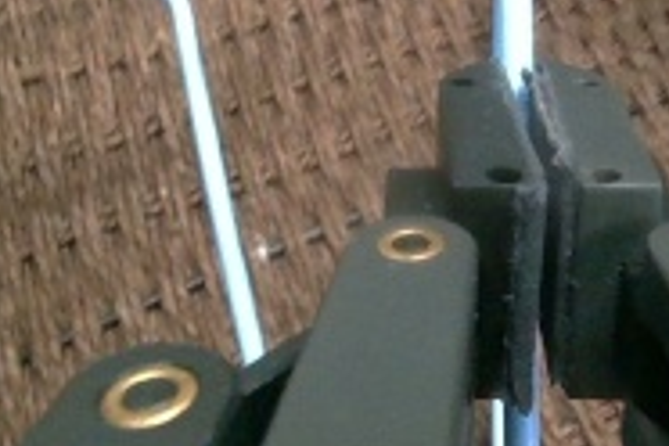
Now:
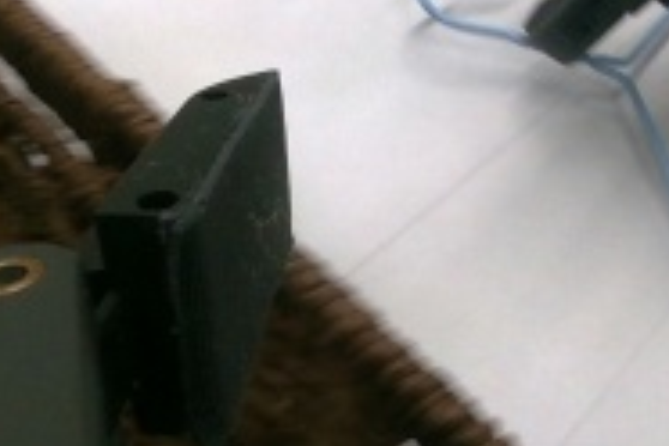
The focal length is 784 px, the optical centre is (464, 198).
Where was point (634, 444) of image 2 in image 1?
out of view
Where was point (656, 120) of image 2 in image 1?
out of view
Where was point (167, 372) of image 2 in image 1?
on the gripper
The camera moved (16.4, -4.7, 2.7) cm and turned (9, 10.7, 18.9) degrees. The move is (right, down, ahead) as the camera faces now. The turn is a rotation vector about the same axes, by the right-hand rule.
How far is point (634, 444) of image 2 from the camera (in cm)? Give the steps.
In image 1: out of view, so can't triangulate
Depth ~ 24.8 cm
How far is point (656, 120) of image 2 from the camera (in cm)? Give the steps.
In image 1: out of view, so can't triangulate
Depth ~ 34.4 cm
